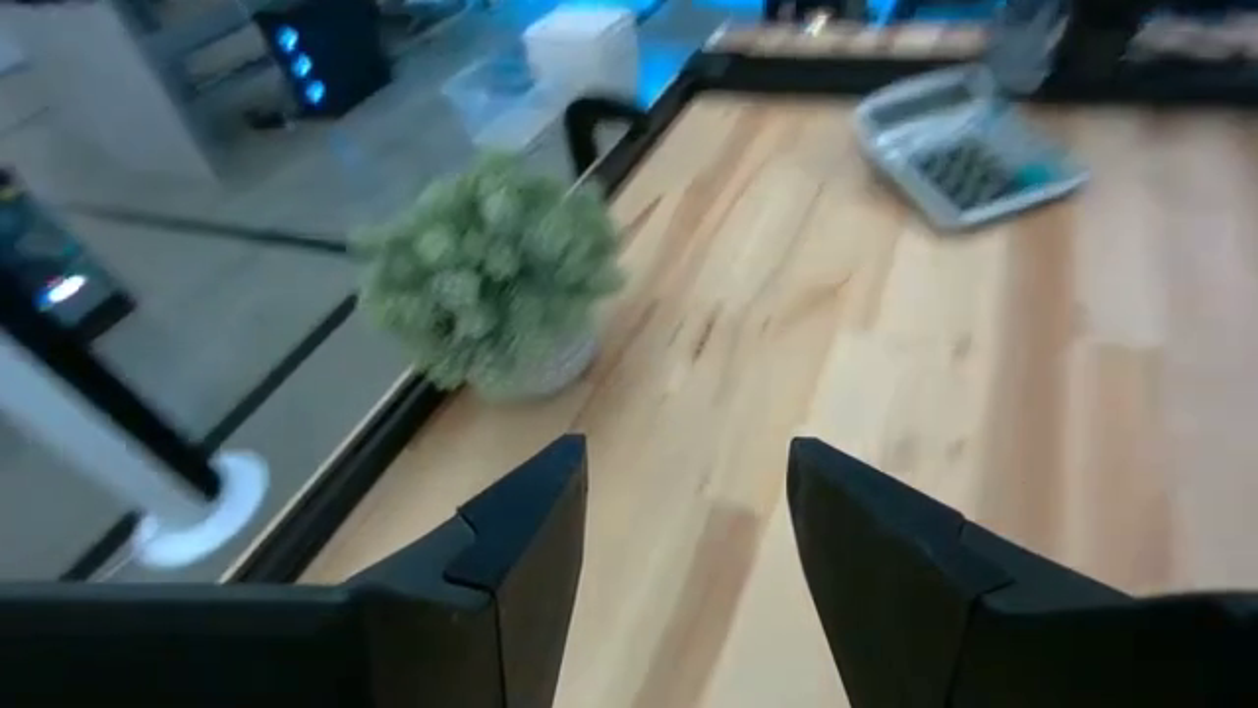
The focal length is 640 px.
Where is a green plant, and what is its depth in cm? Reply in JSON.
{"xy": [492, 258], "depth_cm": 33.1}
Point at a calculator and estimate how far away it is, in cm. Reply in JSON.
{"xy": [972, 164], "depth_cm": 49.1}
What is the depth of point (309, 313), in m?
2.168
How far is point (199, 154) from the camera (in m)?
3.076
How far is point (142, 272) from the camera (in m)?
2.621
